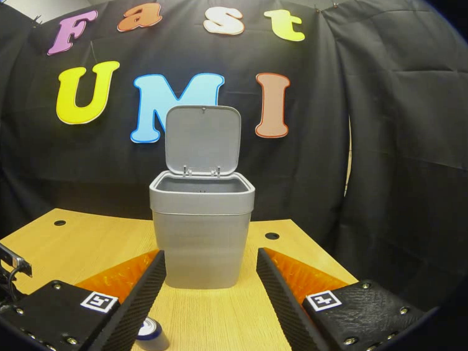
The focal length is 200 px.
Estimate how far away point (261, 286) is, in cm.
38.2
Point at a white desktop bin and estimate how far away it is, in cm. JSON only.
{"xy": [197, 150], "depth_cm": 51.3}
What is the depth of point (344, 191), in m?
0.729
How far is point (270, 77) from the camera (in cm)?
70.7
